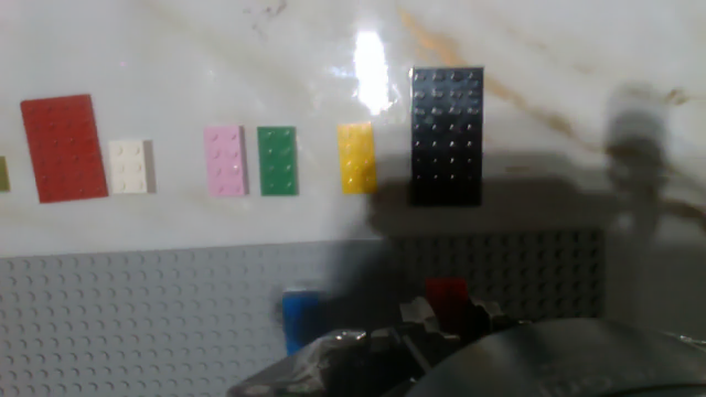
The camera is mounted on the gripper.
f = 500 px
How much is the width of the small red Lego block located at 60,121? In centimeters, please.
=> 3.2 centimeters.
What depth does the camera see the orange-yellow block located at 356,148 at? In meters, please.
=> 0.224 meters.
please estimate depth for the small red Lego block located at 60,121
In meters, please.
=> 0.228 meters.
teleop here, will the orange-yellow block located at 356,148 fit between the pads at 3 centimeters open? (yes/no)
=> Yes.
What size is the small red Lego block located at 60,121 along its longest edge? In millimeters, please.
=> 46 millimeters.
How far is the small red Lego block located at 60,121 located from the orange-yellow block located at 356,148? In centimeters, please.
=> 13.6 centimeters.
